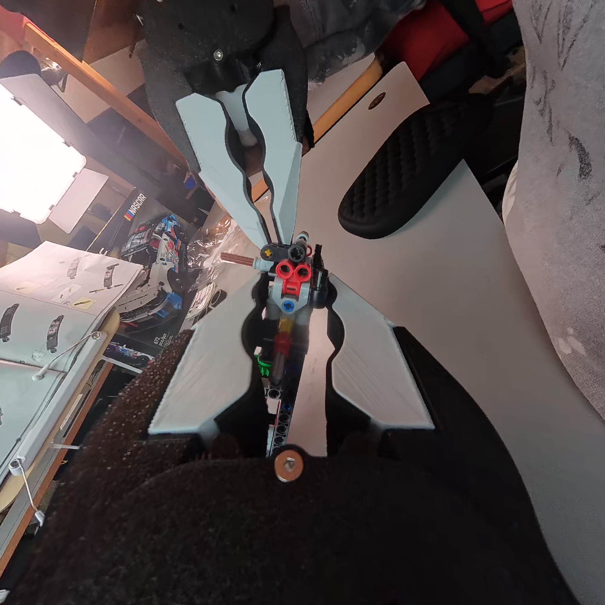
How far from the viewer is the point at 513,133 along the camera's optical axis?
0.880 ft

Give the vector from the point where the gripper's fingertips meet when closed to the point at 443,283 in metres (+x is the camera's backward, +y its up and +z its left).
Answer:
(-0.057, 0.002, -0.116)

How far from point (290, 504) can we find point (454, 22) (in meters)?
1.068

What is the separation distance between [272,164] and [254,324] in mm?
99

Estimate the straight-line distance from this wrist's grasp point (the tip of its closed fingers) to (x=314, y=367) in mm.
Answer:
143

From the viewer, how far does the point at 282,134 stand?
0.474 ft

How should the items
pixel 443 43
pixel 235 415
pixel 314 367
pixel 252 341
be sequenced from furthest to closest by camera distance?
pixel 443 43
pixel 314 367
pixel 252 341
pixel 235 415

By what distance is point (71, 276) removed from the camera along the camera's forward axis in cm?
49.5

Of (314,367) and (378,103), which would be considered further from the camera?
(378,103)

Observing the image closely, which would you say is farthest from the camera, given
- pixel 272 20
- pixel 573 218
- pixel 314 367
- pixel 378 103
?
pixel 378 103

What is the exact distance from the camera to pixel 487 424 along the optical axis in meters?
0.064

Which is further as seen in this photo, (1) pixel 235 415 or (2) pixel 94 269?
(2) pixel 94 269

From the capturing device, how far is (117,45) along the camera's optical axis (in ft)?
14.367

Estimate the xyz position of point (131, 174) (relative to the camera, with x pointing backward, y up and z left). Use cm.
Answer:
(-68.8, 34.6, 46.3)

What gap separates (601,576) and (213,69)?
0.983ft

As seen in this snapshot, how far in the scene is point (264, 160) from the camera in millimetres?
146

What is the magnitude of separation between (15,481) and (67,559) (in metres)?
0.507

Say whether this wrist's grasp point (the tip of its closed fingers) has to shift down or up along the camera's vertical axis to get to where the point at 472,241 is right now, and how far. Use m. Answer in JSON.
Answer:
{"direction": "up", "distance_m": 0.035}

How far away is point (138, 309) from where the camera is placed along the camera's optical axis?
2.070ft

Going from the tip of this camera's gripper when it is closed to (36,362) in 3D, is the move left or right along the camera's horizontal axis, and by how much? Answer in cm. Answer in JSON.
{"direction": "left", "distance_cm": 41.7}

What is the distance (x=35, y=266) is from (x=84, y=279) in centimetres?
8.2

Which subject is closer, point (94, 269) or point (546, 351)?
point (546, 351)

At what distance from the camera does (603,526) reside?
107 millimetres

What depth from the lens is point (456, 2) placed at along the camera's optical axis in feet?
1.907

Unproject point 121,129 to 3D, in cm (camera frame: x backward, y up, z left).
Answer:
(-354.4, 241.3, 252.8)

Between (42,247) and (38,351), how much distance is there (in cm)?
24.6

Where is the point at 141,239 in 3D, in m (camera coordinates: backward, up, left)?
(-0.675, 0.167, 0.427)
